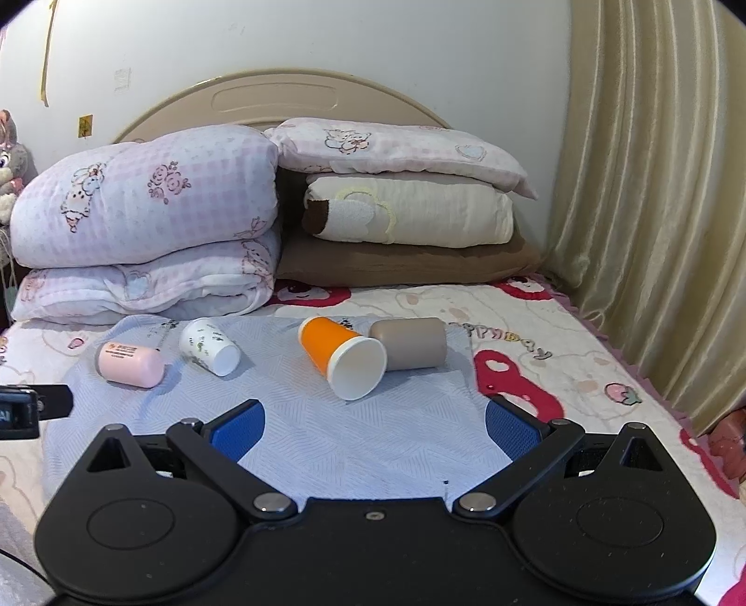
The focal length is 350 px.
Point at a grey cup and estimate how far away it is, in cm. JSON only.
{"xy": [410, 342], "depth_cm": 49.3}
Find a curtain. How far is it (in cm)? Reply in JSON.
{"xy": [653, 210], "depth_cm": 73.8}
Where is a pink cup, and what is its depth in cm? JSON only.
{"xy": [130, 364], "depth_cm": 41.0}
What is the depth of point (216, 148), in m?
0.522
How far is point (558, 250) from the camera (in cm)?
121.8
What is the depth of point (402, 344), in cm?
49.0
